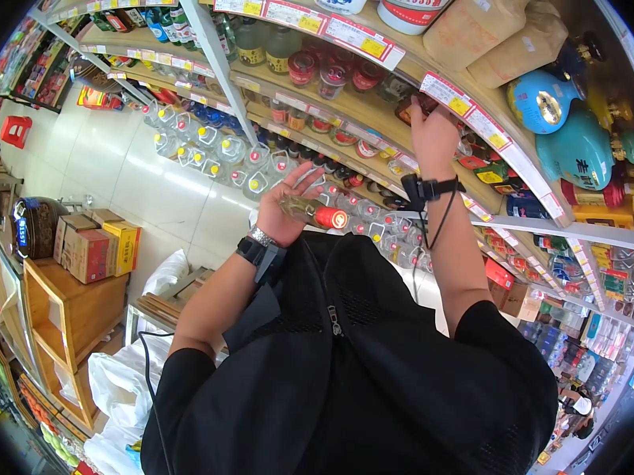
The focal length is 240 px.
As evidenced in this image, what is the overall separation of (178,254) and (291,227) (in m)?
1.259

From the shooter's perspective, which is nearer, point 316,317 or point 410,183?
point 316,317

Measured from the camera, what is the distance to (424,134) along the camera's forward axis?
0.352 m

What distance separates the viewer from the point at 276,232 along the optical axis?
40.6 centimetres

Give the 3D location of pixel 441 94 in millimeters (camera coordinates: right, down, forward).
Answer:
(180, -210, 275)

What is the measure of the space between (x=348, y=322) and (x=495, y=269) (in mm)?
1289

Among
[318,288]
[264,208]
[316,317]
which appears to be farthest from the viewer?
[264,208]

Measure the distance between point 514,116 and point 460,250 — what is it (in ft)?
0.827

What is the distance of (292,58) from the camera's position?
40.9cm

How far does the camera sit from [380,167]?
848mm

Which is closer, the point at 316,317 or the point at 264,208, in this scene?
the point at 316,317

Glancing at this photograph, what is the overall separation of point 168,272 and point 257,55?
116.9 cm

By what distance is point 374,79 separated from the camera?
450mm

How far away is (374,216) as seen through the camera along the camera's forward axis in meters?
1.323

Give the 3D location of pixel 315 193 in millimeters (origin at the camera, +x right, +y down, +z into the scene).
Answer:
(-3, -79, 432)

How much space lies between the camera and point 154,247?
1412 mm

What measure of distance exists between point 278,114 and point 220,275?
22.43 inches

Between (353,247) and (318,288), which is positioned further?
(353,247)

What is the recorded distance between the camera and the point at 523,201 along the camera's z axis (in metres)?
0.545

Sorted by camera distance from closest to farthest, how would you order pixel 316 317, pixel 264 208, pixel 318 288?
1. pixel 316 317
2. pixel 318 288
3. pixel 264 208

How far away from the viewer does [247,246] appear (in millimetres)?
393

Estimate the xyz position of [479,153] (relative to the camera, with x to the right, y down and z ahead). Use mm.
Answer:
(412, -216, 491)

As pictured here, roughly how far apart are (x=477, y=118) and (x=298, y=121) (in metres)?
0.554
